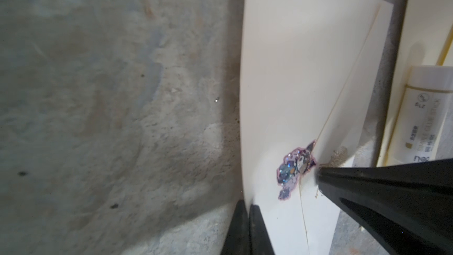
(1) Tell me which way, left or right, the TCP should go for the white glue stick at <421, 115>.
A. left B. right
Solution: B
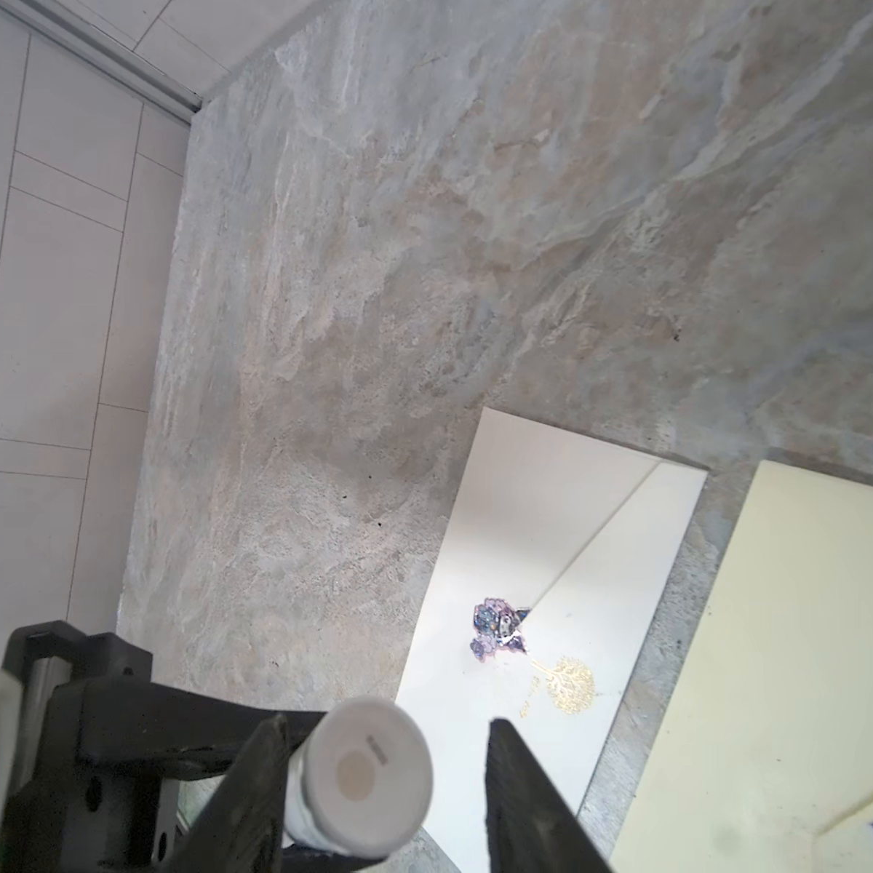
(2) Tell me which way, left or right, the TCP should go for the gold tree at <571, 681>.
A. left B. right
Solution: B
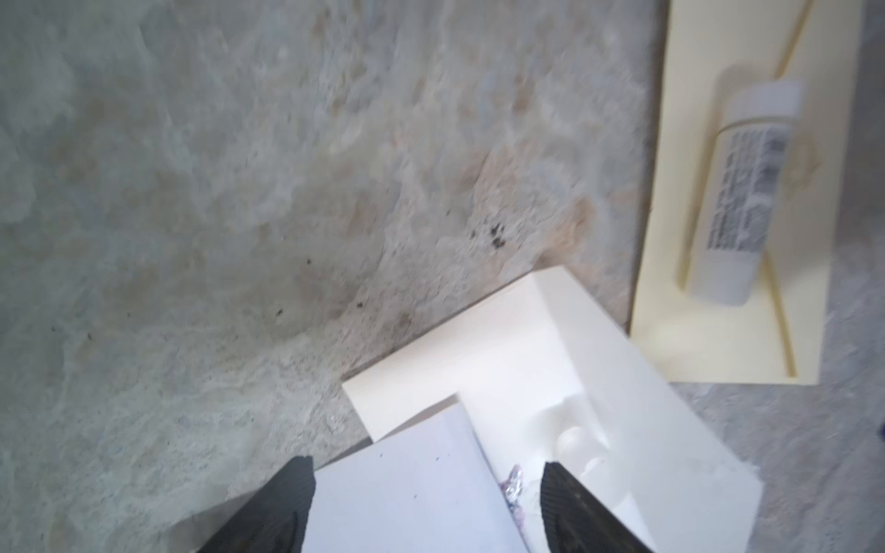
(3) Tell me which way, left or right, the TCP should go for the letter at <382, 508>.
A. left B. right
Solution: A
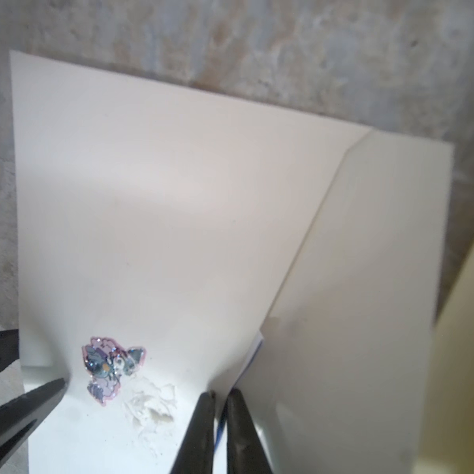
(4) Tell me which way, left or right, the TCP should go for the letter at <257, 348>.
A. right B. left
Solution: A
